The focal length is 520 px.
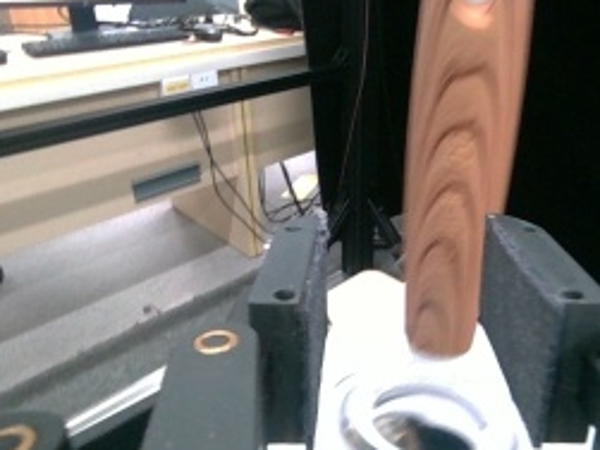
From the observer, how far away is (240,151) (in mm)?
1713

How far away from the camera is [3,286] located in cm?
182.9

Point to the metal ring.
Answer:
(431, 432)

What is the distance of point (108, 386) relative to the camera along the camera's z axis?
1.410m

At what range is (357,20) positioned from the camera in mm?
1314

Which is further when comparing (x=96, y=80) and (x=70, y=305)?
(x=70, y=305)

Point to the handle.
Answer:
[467, 142]

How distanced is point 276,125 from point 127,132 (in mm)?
493

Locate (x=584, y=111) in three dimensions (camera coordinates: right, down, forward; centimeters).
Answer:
(62.9, -25.1, 108.7)

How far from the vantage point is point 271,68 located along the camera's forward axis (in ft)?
5.305

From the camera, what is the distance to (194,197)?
2.085 meters

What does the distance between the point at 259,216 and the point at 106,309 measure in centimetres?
57.7

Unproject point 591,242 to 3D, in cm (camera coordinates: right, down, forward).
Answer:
(70.1, 4.3, 118.1)

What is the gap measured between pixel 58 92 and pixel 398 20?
2.782 ft

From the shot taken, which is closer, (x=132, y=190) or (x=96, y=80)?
(x=96, y=80)

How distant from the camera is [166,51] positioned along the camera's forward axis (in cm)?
150.2

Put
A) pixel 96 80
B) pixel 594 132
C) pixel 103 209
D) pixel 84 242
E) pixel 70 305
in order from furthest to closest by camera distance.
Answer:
pixel 84 242 → pixel 70 305 → pixel 103 209 → pixel 96 80 → pixel 594 132

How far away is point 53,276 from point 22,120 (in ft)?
2.498

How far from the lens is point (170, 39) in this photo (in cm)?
161.0
